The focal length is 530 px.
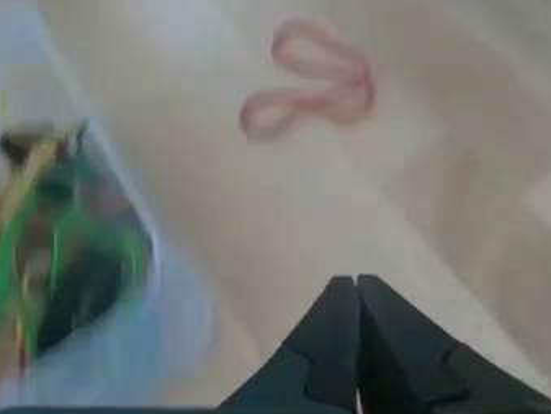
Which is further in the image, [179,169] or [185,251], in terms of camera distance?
[179,169]

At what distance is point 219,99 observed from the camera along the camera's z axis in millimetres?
318

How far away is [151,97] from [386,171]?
0.155 metres

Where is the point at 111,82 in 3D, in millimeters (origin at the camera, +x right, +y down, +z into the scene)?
(-104, -79, 348)

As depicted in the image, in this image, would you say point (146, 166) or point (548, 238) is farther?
point (146, 166)

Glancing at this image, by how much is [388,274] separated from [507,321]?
55 millimetres

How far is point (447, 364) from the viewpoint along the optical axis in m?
0.069

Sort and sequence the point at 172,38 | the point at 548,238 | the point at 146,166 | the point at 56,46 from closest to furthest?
the point at 548,238, the point at 146,166, the point at 172,38, the point at 56,46

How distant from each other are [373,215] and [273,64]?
11.9 cm

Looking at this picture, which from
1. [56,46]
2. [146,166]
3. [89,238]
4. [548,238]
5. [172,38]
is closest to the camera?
[548,238]

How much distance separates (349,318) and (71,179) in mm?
223

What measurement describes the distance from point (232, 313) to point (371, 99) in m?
0.136

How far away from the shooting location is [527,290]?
223 mm

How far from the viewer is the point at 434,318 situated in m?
0.228

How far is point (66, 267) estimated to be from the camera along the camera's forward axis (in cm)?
25.6

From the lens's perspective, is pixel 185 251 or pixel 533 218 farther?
pixel 185 251

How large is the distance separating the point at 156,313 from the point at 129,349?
0.068 ft

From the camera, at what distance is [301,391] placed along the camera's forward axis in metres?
0.062

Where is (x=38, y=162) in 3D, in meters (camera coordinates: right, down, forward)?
(-0.119, -0.022, 0.274)

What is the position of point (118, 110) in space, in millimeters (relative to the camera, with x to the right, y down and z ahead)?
(-96, -59, 335)

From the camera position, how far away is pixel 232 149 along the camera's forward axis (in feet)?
0.979

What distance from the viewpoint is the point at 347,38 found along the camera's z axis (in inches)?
12.42

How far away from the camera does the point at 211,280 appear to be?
26.4cm
